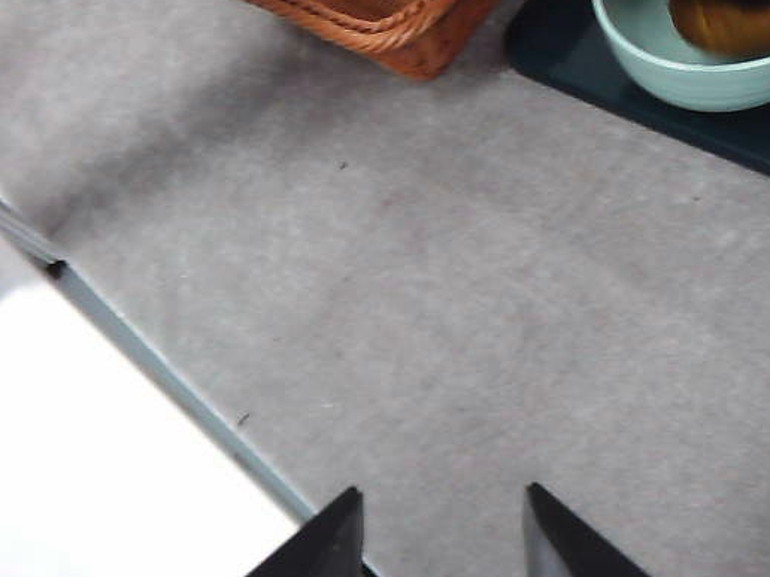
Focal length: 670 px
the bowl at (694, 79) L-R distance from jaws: Right by 104 millimeters
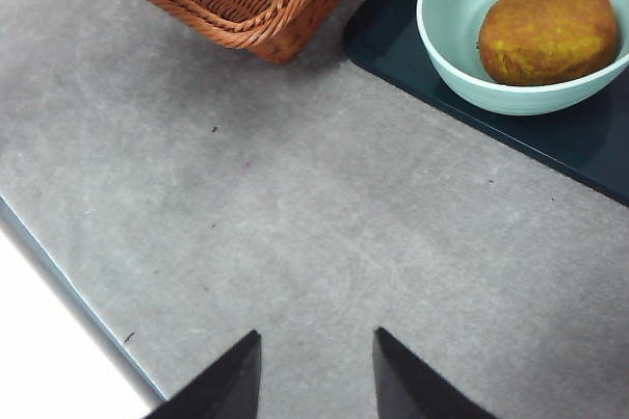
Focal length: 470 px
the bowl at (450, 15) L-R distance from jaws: Right by 81 millimeters
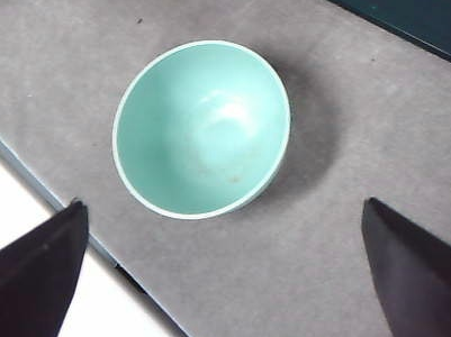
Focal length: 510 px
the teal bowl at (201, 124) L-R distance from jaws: Left by 18 millimeters
